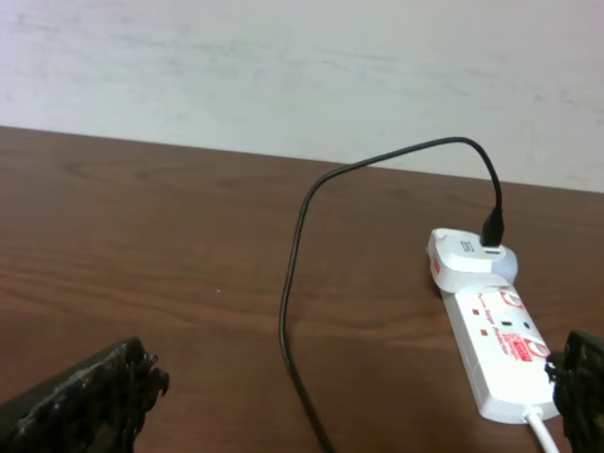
[request] Is 600 mm more than the distance from the fingertips to the white adapter at (473, 269)? Return a boolean.
[reply] True
